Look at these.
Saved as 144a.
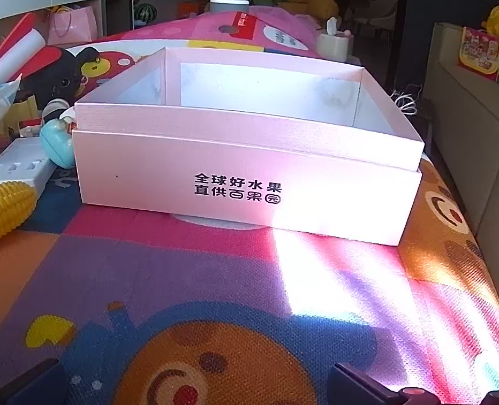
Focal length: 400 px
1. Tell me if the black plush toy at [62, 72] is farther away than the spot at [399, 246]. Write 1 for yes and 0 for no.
1
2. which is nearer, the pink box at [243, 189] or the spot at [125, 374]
The spot at [125, 374]
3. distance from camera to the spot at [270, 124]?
Approximately 8.1 inches
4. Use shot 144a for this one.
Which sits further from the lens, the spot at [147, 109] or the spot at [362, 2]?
The spot at [362, 2]
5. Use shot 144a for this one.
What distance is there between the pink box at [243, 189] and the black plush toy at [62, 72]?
Approximately 10.9 inches
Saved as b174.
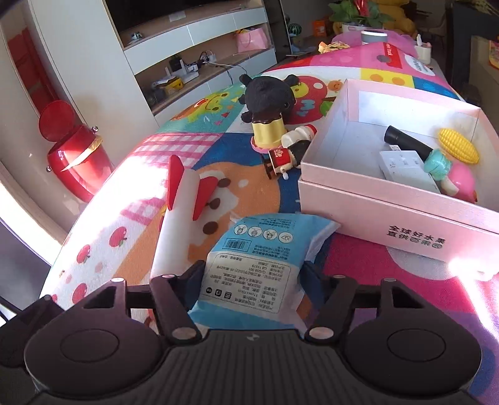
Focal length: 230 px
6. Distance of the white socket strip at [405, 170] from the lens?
Approximately 7.6 inches
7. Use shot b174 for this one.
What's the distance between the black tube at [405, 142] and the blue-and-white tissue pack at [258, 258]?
Approximately 9.0 inches
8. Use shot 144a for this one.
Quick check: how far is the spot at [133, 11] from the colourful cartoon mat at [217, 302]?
Approximately 126.6 inches
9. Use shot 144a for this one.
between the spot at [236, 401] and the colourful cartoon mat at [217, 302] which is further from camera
The colourful cartoon mat at [217, 302]
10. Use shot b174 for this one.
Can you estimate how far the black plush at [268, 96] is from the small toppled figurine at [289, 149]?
Approximately 3.9 inches
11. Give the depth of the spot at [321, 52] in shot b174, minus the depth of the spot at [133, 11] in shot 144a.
-85.5 inches
